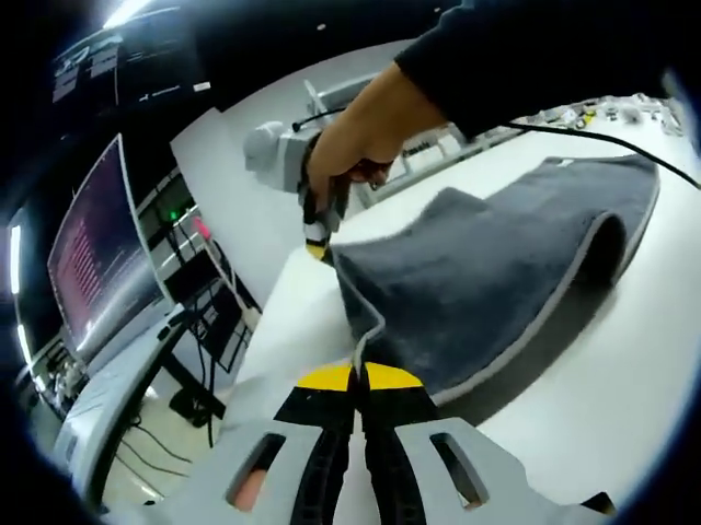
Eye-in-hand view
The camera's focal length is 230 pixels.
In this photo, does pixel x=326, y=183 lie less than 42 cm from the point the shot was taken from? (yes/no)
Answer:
Yes.
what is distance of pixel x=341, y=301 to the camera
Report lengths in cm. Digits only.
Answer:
33.9
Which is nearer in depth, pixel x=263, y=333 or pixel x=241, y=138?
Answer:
pixel x=263, y=333
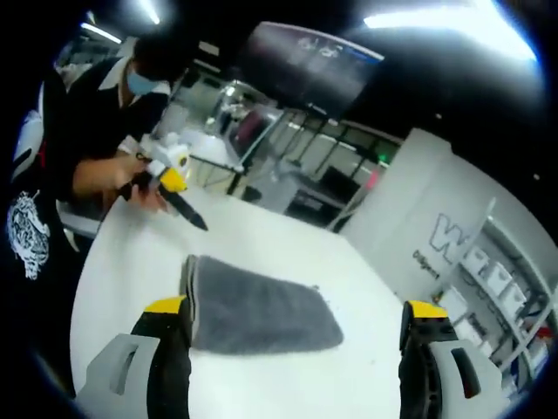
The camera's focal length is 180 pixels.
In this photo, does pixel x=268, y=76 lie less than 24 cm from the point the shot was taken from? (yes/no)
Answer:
No.
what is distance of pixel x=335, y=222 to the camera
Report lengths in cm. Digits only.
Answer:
300.9
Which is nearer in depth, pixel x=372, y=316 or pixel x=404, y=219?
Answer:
pixel x=372, y=316
